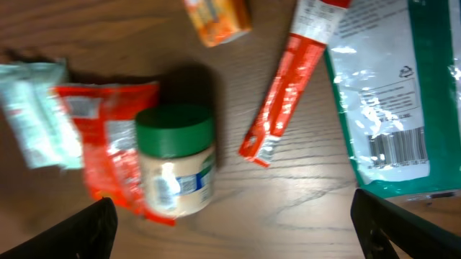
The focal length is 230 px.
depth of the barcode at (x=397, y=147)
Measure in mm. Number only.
181
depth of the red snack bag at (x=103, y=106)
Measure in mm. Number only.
218
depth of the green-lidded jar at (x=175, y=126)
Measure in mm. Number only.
174
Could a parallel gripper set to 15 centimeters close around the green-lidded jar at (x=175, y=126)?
Yep
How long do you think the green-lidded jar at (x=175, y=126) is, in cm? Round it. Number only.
10
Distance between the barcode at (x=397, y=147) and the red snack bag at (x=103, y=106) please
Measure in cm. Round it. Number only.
25
